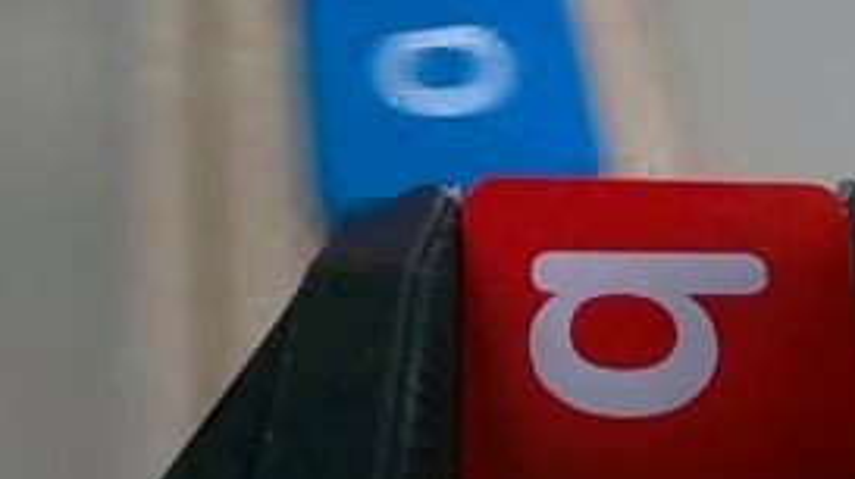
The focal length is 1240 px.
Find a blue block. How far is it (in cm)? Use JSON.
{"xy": [440, 64], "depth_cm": 14.0}
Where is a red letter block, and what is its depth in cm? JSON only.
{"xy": [668, 396], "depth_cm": 8.7}
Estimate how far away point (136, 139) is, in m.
0.142
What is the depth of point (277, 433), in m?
0.066
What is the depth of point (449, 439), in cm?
8.2
